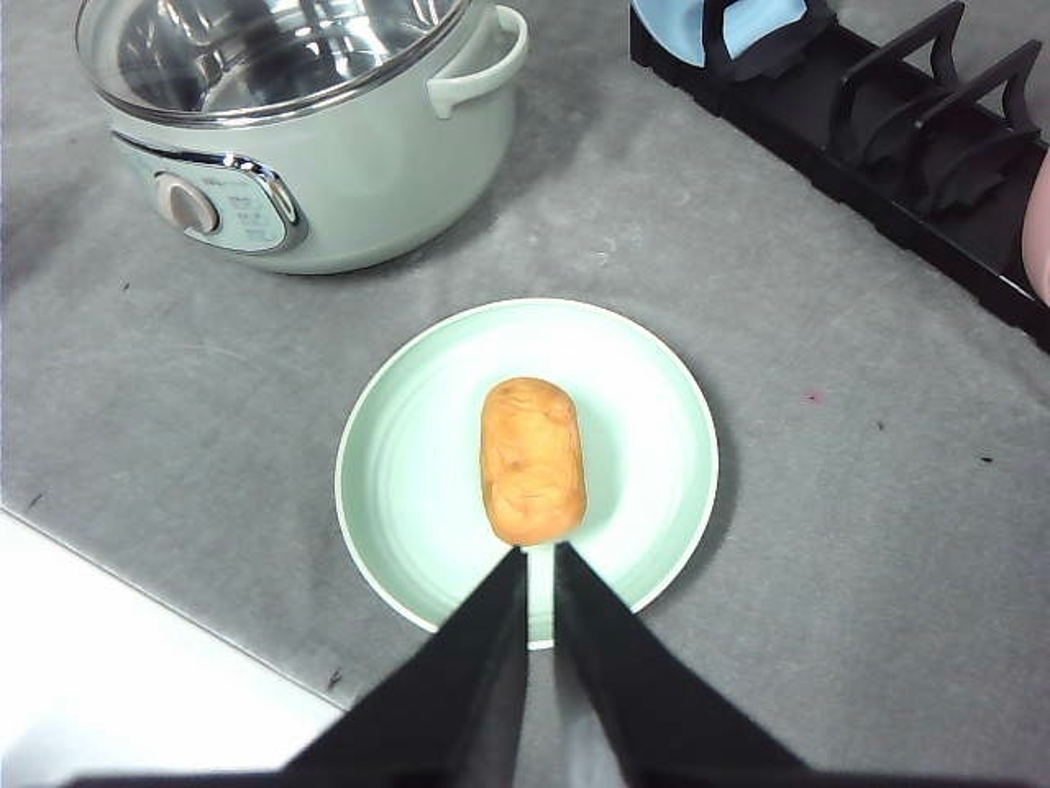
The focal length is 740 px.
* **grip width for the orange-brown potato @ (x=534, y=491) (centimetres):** 5
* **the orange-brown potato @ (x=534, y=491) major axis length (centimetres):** 8
